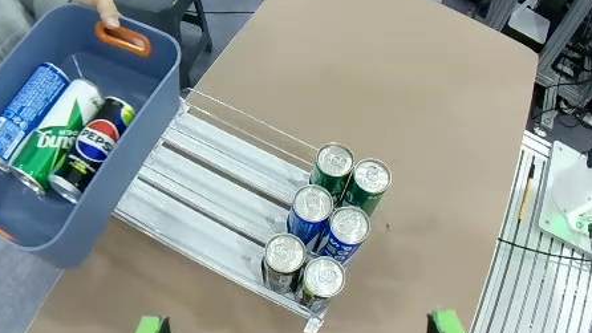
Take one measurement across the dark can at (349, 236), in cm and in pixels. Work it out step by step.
Actual size: about 4.7 cm
Endpoints: (328, 227), (362, 241)
Size in pixels = sqrt((362 - 328)^2 + (241 - 227)^2) = 37 px
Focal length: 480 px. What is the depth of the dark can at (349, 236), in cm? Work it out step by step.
Distance = focal length * actual size / size in pixels = 480 * 4.7 / 37 = 61.0 cm
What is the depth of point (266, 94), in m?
0.844
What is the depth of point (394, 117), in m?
0.855
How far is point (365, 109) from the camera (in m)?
0.855
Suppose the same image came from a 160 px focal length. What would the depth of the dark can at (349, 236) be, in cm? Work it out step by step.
Distance = focal length * actual size / size in pixels = 160 * 4.7 / 37 = 20.3 cm
